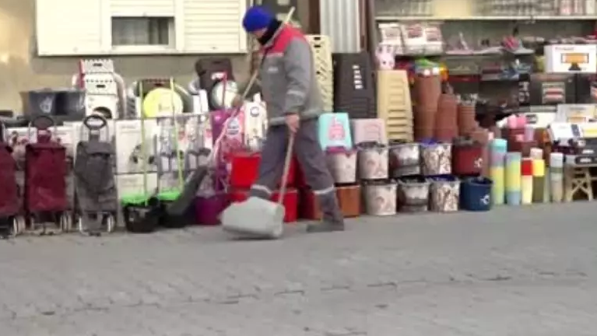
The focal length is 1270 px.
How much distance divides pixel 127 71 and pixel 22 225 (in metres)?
2.67

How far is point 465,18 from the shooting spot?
581 inches

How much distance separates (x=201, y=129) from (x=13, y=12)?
2505mm

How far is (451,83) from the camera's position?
1468 centimetres

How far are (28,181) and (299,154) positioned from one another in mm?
2374

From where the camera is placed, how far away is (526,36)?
15181mm

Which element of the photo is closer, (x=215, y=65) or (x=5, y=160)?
(x=5, y=160)

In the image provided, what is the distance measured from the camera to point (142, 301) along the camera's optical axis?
8.34 m

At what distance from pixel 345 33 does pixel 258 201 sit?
3.18m

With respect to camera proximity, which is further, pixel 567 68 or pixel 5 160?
pixel 567 68

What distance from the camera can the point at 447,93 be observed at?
13.3 m

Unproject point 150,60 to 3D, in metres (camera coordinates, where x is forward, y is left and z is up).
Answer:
(13.42, 1.57, 1.14)

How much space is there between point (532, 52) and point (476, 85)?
747mm

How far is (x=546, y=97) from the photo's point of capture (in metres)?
14.3

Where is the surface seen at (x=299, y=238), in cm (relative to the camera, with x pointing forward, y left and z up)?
(1088, -1, -60)

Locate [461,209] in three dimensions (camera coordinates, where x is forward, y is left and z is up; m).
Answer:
(12.73, -1.63, -0.41)

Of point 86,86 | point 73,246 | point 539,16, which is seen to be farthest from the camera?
point 539,16

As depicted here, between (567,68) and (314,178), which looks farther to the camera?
(567,68)

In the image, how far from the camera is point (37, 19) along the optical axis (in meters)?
12.9

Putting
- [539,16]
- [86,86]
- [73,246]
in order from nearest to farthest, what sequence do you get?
[73,246] < [86,86] < [539,16]

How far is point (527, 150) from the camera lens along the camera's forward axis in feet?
43.7

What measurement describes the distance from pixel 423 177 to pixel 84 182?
11.3ft

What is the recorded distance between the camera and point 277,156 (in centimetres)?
1100
